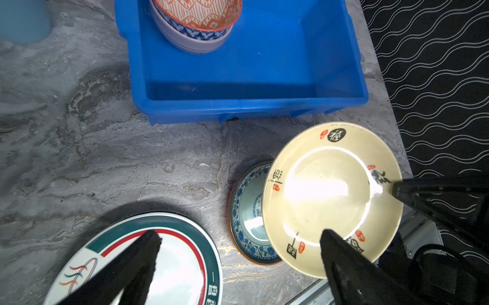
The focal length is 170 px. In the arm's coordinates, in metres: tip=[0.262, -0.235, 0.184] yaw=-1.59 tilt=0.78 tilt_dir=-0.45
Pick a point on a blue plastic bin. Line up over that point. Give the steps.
Blue plastic bin: at (284, 67)
Spot straight below the gripper: (192, 206)
Offset right in the picture ≈ 0.170 m
Offset up in the picture ≈ 0.254 m
Picture right, in the arm's axes = (cos(yaw), sin(yaw)) = (cos(-1.59), sin(-1.59)) = (-0.019, -1.000)
Picture up, in the arm's axes = (-sin(yaw), cos(yaw)) = (1.000, -0.019)
Move = offset right × picture right + offset up × picture up = 0.170 × (-0.019, -1.000) + 0.254 × (1.000, -0.019) = (0.251, -0.175) m
New position = tip + move = (0.262, -0.235) + (0.251, -0.175) = (0.513, -0.410) m
Distance to move = √(0.251² + (-0.175)²) = 0.306 m
Lined up before the move (within 0.02 m)? 0.306 ≥ 0.02, so no
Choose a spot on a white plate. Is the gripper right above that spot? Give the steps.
White plate: at (333, 174)
Spot straight below the gripper: (192, 206)
Offset right in the picture ≈ 0.133 m
Offset up in the picture ≈ 0.039 m
Picture right, in the arm's axes = (cos(yaw), sin(yaw)) = (cos(-1.59), sin(-1.59)) = (-0.019, -1.000)
Picture up, in the arm's axes = (-sin(yaw), cos(yaw)) = (1.000, -0.019)
Move = offset right × picture right + offset up × picture up = 0.133 × (-0.019, -1.000) + 0.039 × (1.000, -0.019) = (0.036, -0.134) m
New position = tip + move = (0.262, -0.235) + (0.036, -0.134) = (0.298, -0.369) m
Distance to move = √(0.036² + (-0.134)²) = 0.139 m
Lined up (within 0.02 m)? 0.139 ≥ 0.02, so no
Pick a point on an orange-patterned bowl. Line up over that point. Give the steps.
Orange-patterned bowl: at (201, 15)
Spot straight below the gripper: (192, 206)
Offset right in the picture ≈ -0.010 m (measured in the arm's xy plane; from this camera angle, the point appears right of the landing spot)
Offset up in the picture ≈ 0.263 m
Picture right, in the arm's axes = (cos(yaw), sin(yaw)) = (cos(-1.59), sin(-1.59)) = (-0.019, -1.000)
Picture up, in the arm's axes = (-sin(yaw), cos(yaw)) = (1.000, -0.019)
Move = offset right × picture right + offset up × picture up = -0.010 × (-0.019, -1.000) + 0.263 × (1.000, -0.019) = (0.263, 0.005) m
New position = tip + move = (0.262, -0.235) + (0.263, 0.005) = (0.525, -0.230) m
Distance to move = √(0.263² + 0.005²) = 0.263 m
Lined up before the move (within 0.02 m)? 0.263 ≥ 0.02, so no
